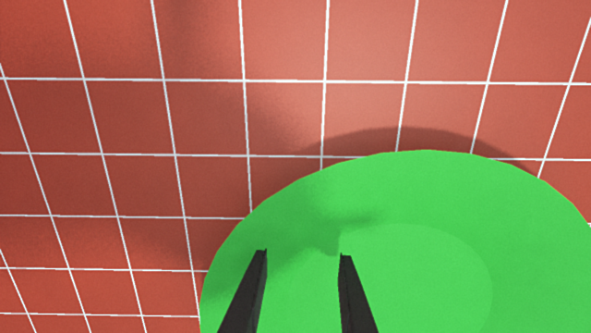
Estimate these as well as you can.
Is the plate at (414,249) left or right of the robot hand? right
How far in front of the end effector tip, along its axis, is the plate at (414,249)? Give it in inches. 0.5 in
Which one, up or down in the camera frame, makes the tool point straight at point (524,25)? up
